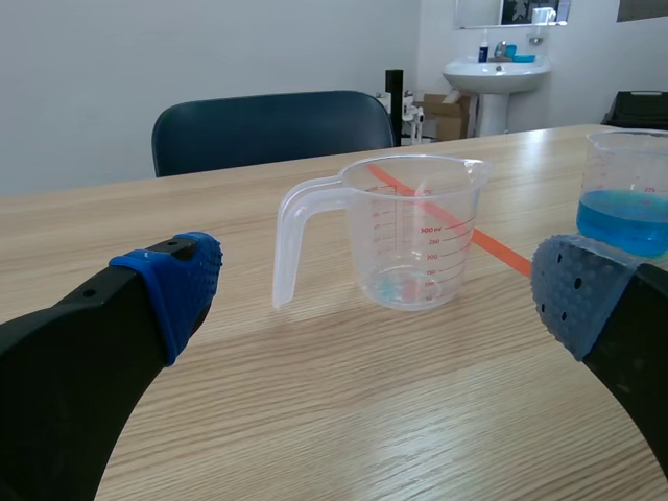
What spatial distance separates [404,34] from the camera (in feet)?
4.88

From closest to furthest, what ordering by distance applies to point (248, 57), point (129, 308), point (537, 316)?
point (129, 308)
point (537, 316)
point (248, 57)

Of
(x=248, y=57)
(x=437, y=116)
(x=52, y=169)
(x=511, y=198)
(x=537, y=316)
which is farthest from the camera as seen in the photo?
(x=437, y=116)

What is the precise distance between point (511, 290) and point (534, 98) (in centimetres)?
187.1

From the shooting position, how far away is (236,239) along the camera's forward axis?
0.39m

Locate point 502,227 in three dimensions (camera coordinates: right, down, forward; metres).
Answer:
(0.159, -0.030, 0.394)

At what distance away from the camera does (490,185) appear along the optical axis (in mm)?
500

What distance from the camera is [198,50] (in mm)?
1172

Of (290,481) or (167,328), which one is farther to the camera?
(290,481)

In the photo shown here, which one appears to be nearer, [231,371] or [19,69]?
[231,371]

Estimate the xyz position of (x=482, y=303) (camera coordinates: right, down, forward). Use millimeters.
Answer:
(101, 31, 284)

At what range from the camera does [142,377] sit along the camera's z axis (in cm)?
8.6

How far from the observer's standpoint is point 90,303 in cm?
7.3

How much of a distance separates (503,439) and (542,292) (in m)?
0.11

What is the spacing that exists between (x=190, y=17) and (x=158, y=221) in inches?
38.05

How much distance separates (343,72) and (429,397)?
1.41 metres

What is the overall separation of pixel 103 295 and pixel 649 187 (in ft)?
1.13

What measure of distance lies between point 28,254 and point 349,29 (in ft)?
4.25

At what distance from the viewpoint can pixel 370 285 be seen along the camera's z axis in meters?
0.28

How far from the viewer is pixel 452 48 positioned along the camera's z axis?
166.9 cm

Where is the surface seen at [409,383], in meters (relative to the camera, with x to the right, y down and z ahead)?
(0.039, 0.068, 0.221)

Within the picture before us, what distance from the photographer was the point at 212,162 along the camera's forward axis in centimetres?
68.5

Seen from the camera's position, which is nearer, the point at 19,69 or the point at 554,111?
the point at 19,69
